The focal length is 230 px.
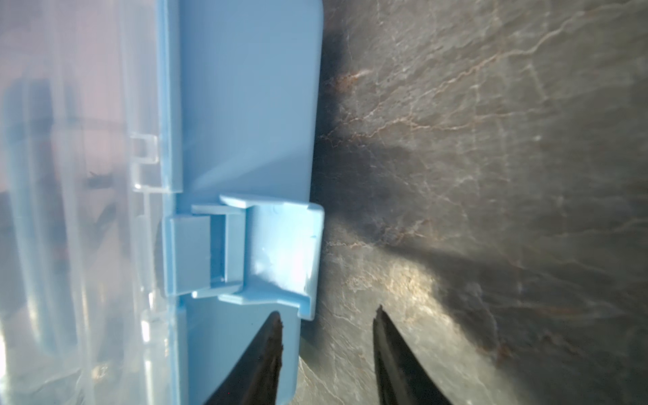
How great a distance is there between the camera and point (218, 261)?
103mm

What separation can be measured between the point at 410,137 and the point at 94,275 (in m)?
0.14

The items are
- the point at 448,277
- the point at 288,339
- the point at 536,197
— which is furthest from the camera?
the point at 288,339

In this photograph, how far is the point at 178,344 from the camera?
3.88 inches

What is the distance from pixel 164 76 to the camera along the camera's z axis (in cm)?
8.5

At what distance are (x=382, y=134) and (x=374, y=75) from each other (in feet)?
0.10

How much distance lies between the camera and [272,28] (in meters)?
0.10

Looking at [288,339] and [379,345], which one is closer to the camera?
[379,345]

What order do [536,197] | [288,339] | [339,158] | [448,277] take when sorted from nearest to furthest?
[536,197] < [448,277] < [288,339] < [339,158]

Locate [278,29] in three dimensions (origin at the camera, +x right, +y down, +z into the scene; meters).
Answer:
(-0.021, -0.072, 0.105)

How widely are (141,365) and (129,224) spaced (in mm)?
59

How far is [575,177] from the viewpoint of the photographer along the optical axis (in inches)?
2.75

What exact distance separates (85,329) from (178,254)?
48 millimetres

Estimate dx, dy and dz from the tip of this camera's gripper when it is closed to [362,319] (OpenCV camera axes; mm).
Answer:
(23, 18, 43)

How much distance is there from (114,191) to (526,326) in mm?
159

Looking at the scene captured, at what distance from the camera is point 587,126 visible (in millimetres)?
68

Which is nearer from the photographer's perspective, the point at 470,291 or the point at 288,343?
the point at 470,291

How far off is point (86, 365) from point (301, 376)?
148mm

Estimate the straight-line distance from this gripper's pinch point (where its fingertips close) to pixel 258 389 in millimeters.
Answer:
33

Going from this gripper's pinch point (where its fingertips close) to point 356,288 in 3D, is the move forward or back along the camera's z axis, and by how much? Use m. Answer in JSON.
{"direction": "forward", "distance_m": 0.045}

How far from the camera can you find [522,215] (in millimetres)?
80

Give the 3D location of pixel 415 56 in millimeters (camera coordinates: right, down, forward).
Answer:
(42, -61, 104)

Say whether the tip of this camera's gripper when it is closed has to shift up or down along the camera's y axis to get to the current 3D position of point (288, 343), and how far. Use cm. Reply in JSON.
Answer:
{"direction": "down", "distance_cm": 2.3}

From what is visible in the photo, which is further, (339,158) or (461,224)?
(339,158)

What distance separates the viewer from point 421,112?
0.342ft

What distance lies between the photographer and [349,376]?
0.15 meters

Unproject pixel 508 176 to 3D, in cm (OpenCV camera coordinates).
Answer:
(6.7, -0.7, 8.2)
